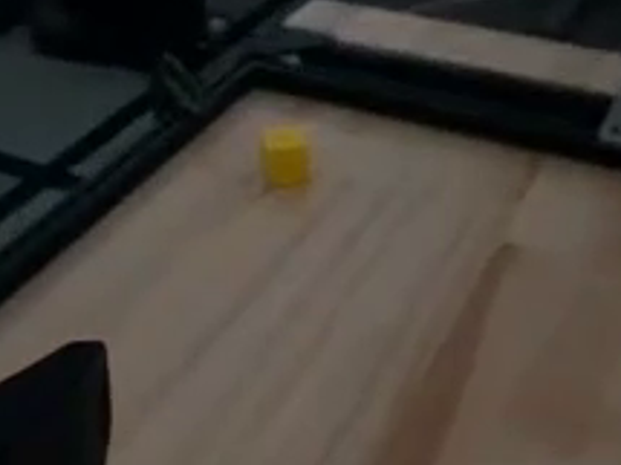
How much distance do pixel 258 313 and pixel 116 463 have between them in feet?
0.427

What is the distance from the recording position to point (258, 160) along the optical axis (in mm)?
690

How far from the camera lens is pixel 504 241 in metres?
0.607

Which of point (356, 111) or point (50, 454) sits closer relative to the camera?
point (50, 454)

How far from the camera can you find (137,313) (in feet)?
1.824

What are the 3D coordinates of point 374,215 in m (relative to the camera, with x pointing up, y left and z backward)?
(0.012, -0.043, -0.633)

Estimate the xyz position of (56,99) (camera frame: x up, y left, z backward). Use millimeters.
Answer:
(363, 694, -2547)

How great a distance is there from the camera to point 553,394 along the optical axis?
1.639 ft

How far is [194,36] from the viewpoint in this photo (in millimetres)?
2685

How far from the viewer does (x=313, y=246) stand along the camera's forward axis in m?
0.607

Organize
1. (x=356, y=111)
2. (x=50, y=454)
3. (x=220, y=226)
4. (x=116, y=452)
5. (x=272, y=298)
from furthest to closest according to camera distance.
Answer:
(x=356, y=111)
(x=220, y=226)
(x=272, y=298)
(x=116, y=452)
(x=50, y=454)

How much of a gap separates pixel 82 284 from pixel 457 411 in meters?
0.244

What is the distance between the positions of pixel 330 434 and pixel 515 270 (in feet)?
0.581

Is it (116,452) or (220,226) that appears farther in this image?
(220,226)

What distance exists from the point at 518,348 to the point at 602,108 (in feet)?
0.880

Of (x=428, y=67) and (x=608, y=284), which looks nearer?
(x=608, y=284)

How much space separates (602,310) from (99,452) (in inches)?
19.37

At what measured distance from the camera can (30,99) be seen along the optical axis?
2.549 meters

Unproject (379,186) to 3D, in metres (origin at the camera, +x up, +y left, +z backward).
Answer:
(0.033, -0.049, -0.663)

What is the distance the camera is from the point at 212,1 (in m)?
3.077

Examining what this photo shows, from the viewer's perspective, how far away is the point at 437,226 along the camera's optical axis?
623mm

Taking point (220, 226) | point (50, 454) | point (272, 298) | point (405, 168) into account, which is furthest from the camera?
point (405, 168)

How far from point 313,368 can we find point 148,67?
2.263 meters
